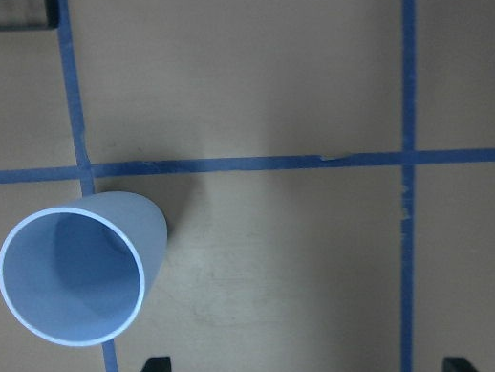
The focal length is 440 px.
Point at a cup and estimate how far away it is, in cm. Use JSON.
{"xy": [78, 265], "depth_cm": 30.5}
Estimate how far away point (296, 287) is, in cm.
34.7
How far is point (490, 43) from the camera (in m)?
0.307
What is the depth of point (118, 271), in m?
0.328
